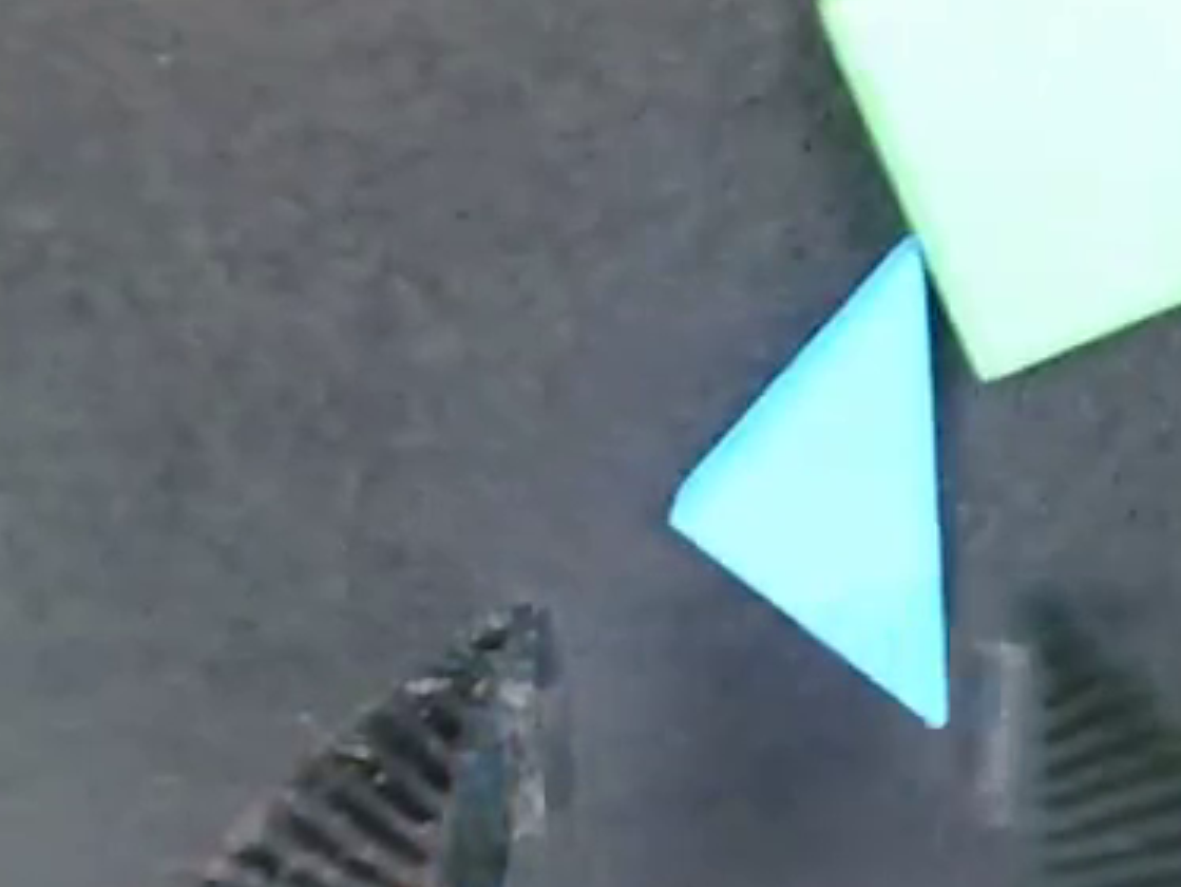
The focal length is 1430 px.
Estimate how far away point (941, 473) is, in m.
0.138
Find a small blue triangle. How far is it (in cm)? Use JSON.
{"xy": [812, 498], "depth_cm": 13.0}
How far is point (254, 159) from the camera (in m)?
0.124
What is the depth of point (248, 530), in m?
0.141
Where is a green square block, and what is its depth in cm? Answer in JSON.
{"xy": [1100, 71], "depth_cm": 11.4}
